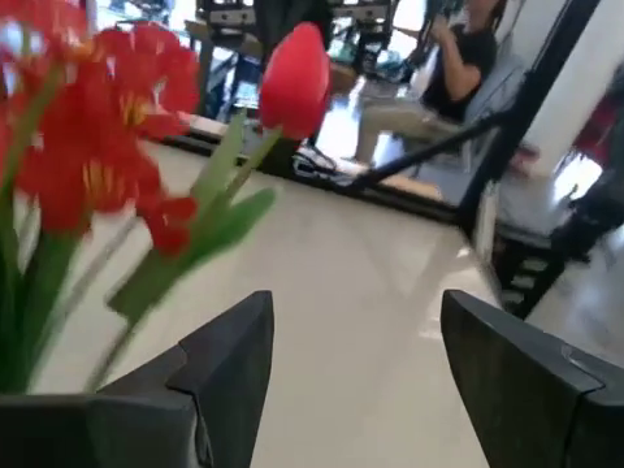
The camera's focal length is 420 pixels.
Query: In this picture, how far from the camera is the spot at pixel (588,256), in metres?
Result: The camera is 0.805m from the spot at pixel (588,256).
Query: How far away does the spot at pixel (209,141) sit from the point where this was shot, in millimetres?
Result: Approximately 785mm.
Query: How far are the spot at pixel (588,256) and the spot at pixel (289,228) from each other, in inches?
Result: ~23.7in
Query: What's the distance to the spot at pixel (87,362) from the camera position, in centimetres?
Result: Maybe 35.2cm.
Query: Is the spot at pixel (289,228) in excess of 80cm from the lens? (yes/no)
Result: No
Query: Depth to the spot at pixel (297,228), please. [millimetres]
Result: That's 635mm.
